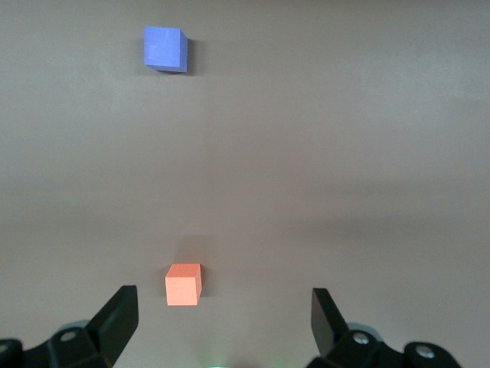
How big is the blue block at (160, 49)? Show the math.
Real size: about 7.2 cm
Endpoints: (144, 49), (187, 49)
Size in the image = 187 - 144 = 43 px
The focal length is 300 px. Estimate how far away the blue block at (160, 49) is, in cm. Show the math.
Depth = focal length * real size / size in the image = 300 * 7.2 / 43 = 50.2 cm
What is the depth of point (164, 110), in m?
0.567
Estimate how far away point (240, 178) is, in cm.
59.7
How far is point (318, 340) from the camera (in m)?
0.138
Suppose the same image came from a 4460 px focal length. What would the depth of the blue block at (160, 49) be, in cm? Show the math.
Depth = focal length * real size / size in the image = 4460 * 7.2 / 43 = 746.8 cm
